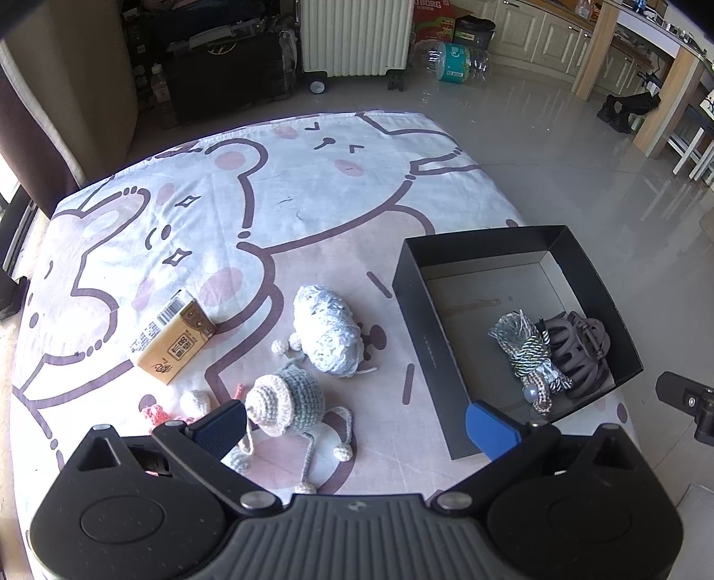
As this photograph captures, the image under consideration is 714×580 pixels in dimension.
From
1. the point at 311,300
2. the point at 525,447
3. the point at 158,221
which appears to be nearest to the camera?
the point at 525,447

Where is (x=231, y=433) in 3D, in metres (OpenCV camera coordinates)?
(-0.047, 0.041, 0.115)

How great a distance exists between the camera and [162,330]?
23.2 centimetres

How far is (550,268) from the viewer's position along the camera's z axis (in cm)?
33.4

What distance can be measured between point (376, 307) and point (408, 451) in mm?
133

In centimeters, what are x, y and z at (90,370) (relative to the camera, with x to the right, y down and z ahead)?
(-27.7, 4.6, 26.4)

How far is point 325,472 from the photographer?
9.49 inches

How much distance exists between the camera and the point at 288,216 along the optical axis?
1.183 ft

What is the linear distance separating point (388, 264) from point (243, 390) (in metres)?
0.185

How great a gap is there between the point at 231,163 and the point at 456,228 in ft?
1.054

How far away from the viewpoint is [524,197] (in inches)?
26.61

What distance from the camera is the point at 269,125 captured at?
44.3cm

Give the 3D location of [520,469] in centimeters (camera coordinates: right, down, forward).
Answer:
(4.1, 3.5, 6.9)

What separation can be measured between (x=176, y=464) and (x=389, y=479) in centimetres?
20.2

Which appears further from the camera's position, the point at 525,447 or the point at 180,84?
the point at 180,84

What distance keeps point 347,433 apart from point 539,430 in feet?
0.612

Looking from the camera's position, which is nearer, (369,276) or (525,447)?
(525,447)

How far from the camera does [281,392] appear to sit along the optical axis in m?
0.218

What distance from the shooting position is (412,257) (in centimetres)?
25.3

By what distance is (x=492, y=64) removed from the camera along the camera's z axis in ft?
4.041

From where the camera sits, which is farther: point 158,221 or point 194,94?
point 194,94

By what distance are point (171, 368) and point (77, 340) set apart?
15.6cm

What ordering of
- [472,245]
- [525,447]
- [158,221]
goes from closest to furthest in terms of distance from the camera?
[525,447]
[472,245]
[158,221]
